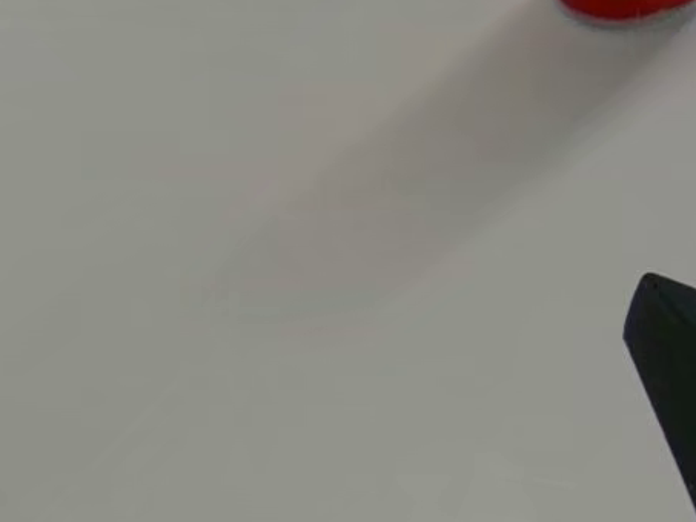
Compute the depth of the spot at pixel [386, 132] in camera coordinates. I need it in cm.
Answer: 37 cm or so.
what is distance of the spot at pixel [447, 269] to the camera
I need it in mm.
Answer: It's 332 mm away.
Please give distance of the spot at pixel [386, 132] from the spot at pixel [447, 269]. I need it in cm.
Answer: Roughly 7 cm in a straight line.
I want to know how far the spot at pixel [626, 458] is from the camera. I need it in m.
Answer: Somewhere near 0.28 m.
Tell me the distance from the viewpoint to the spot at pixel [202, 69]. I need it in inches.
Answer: Maybe 16 in.
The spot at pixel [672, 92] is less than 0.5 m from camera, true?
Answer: Yep.
